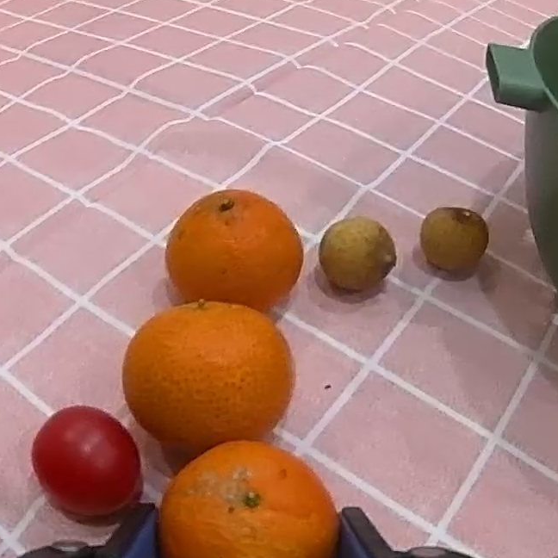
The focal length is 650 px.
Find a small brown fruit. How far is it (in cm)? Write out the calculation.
Pixel: (453, 232)
Opposite edges: (451, 273), (456, 207)
Apparent size = √((456 − 451)² + (273 − 207)²) = 66 px
True size ≈ 2.4 cm
Depth = focal length × true size ÷ apparent size = 650 × 2.4 ÷ 66 = 23.6 cm
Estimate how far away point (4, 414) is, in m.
0.19
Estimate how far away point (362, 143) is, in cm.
28.3
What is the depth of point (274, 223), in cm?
19.9
